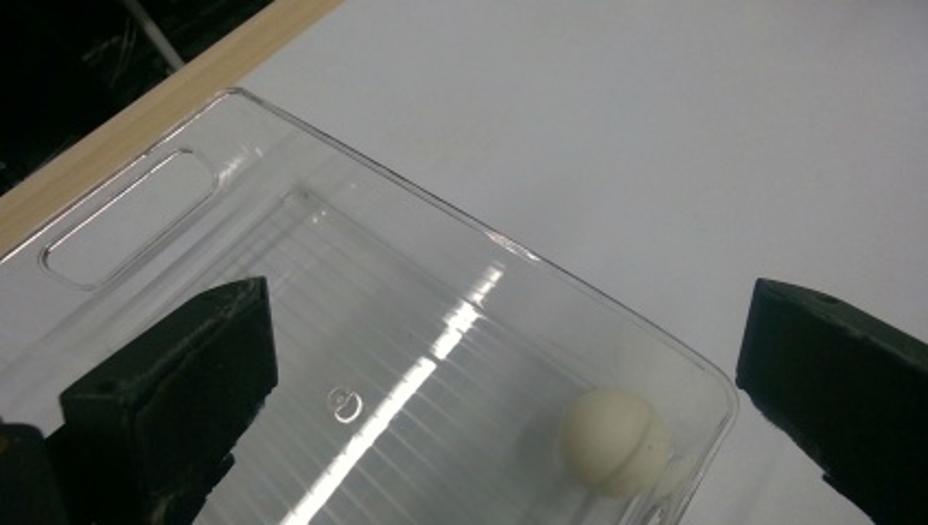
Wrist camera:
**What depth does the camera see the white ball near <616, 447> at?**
It's about 16.8 cm away.

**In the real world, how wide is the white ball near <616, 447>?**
Best guess: 4.1 cm.

